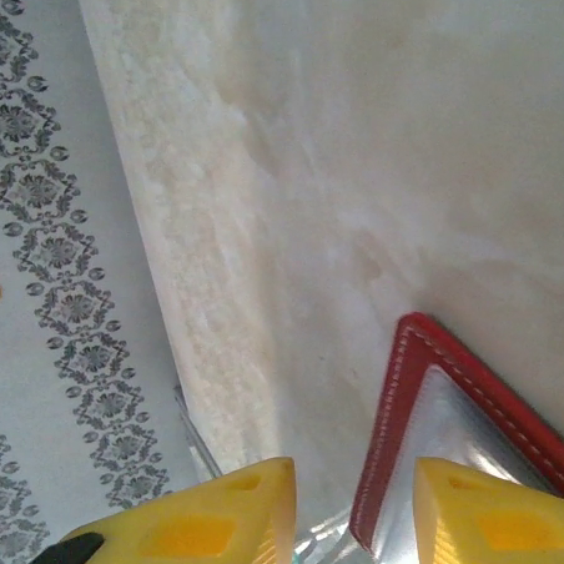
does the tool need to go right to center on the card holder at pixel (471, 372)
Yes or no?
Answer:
yes
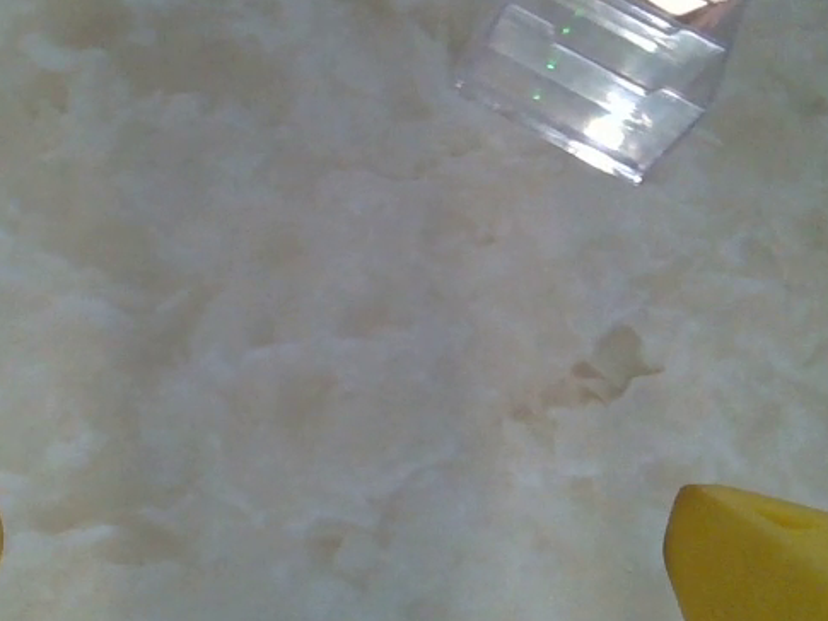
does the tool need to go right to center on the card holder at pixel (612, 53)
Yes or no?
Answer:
yes
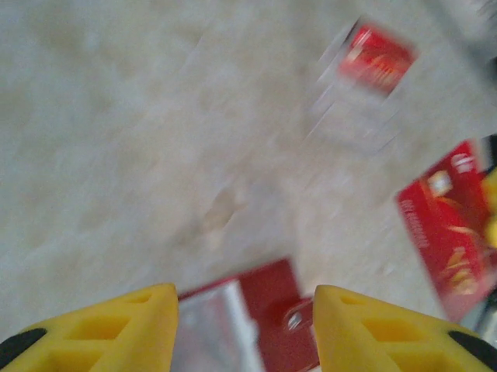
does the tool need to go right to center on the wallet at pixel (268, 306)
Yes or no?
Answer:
yes
